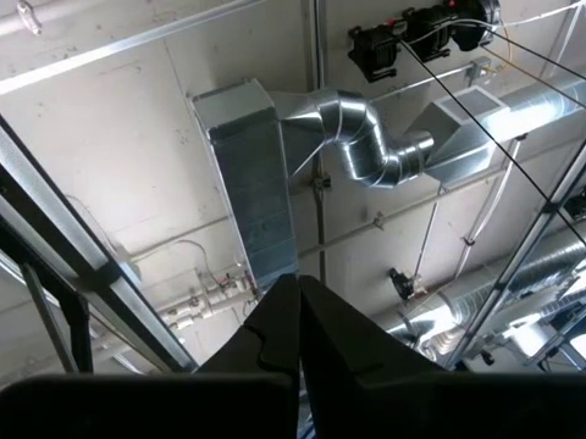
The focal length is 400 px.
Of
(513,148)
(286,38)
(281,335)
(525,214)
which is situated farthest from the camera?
(525,214)

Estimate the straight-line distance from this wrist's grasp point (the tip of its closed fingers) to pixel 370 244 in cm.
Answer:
260.0

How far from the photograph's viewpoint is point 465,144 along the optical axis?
1.89m

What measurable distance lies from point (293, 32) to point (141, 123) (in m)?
0.67

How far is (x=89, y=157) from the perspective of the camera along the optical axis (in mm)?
1470

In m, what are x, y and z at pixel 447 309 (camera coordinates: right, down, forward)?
(1.209, 0.708, 3.208)

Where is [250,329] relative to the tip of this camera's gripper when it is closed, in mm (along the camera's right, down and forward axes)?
(-10, 1, -37)

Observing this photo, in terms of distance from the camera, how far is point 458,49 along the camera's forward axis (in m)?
1.83

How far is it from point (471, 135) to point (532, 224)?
1050 millimetres

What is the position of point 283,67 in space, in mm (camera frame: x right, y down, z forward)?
(-40, -600, 1566)

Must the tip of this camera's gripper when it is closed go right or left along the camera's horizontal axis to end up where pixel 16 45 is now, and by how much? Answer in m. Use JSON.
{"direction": "left", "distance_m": 0.841}

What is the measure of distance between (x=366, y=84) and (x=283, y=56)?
0.45m

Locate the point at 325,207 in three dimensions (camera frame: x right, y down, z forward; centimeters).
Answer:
(17.8, -6.6, 228.4)

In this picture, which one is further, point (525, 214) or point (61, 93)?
point (525, 214)

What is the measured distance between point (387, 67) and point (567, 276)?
8.740 feet

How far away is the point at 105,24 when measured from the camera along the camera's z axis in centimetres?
119.8

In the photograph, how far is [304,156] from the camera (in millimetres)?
1722

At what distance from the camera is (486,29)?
1667 mm

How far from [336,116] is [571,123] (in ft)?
5.34

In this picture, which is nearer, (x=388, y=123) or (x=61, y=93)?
(x=61, y=93)

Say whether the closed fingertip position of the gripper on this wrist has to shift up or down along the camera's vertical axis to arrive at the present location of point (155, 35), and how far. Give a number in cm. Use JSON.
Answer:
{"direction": "up", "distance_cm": 62.4}

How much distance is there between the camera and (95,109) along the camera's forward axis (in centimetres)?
136.3

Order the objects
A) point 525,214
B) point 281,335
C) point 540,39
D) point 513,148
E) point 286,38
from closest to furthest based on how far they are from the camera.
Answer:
1. point 281,335
2. point 286,38
3. point 540,39
4. point 513,148
5. point 525,214

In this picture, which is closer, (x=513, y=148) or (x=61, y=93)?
(x=61, y=93)

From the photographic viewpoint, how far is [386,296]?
3.19m

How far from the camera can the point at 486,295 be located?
3237mm

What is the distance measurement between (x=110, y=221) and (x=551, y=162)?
2.62 m
